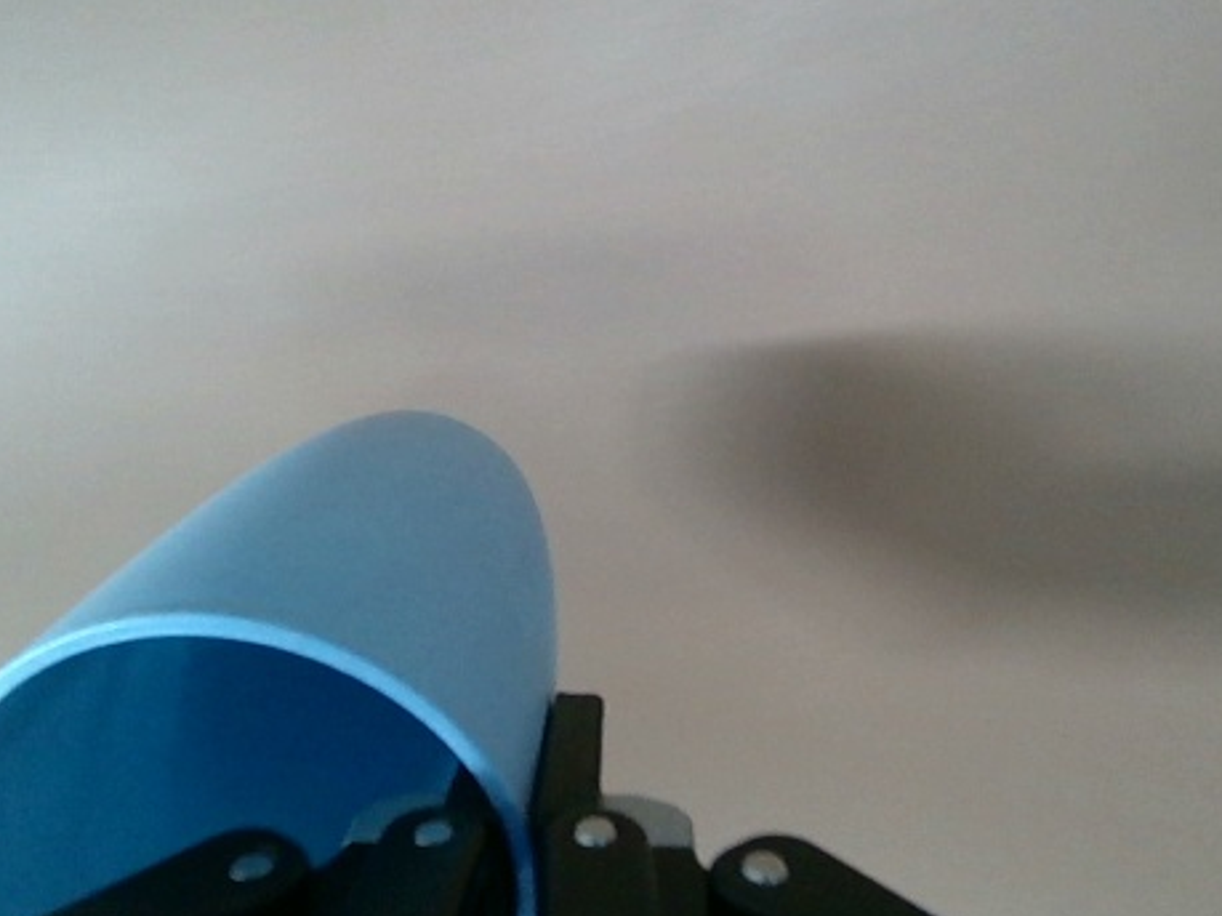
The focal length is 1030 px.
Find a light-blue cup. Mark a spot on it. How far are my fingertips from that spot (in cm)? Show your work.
Where the fingertips would meet: pixel (545, 757), depth: about 16.4 cm
Light-blue cup: pixel (331, 643), depth: about 11.0 cm
Ahead = object depth - fingertip depth = 11.0 - 16.4 = -5.4 cm
Right of the fingertips: about -1.9 cm
Down from the fingertips: about -3.2 cm
Straight-line distance = sqrt(ahead^2 + right^2 + down^2) = sqrt((-5.4)^2 + (-1.9)^2 + (-3.2)^2) = 6.6 cm
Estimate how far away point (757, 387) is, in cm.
28.8
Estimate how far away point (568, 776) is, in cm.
13.3
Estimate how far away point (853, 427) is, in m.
0.278
